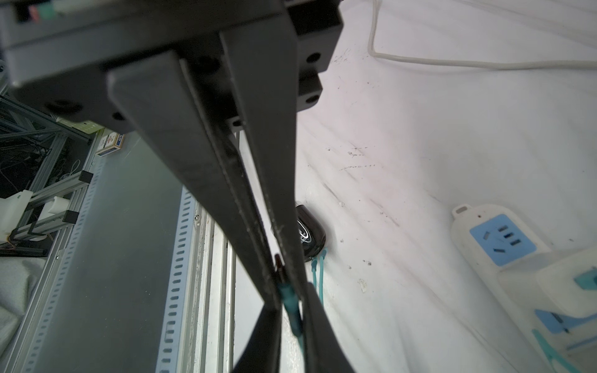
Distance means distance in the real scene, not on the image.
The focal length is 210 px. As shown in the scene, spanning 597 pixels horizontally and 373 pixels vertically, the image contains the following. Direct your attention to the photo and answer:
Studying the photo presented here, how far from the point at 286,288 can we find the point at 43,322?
2.317 feet

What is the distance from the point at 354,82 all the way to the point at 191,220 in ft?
1.230

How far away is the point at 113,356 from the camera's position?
34.8cm

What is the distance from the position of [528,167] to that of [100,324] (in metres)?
0.679

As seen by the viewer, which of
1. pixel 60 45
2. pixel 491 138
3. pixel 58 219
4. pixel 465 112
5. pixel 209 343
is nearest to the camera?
pixel 60 45

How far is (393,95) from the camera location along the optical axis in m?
0.317

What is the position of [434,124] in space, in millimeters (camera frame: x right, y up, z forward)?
(190, 67, 277)

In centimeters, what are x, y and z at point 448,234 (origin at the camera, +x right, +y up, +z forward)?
(17.2, -5.7, 22.7)

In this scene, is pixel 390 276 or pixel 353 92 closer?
pixel 390 276

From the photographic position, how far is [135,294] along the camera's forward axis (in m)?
0.379

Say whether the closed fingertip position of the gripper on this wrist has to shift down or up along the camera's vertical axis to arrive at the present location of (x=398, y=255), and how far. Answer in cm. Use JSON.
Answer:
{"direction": "down", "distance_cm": 3.1}

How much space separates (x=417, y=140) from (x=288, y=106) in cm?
27.6

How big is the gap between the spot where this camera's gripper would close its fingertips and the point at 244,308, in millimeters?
236

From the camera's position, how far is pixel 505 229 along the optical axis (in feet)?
0.622

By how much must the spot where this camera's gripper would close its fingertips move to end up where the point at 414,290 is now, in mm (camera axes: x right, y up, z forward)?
(129, -60, 126)

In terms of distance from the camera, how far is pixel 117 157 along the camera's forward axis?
0.611m

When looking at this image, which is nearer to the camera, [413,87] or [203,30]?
[203,30]

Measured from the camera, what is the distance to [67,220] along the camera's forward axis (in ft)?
1.820

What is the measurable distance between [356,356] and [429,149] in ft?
0.795

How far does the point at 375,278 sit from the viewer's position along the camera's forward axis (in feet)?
0.786

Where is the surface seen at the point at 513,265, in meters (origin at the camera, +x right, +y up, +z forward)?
(0.190, -0.070, 0.178)

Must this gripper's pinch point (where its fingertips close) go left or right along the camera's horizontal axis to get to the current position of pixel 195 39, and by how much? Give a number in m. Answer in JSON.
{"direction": "left", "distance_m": 0.025}

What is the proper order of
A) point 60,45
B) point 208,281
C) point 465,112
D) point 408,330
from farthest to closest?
point 208,281 → point 465,112 → point 408,330 → point 60,45

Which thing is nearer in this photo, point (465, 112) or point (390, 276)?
point (390, 276)

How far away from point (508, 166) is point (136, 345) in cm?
56.4

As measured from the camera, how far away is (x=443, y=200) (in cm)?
24.1

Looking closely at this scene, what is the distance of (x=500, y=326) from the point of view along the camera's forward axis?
0.615 feet
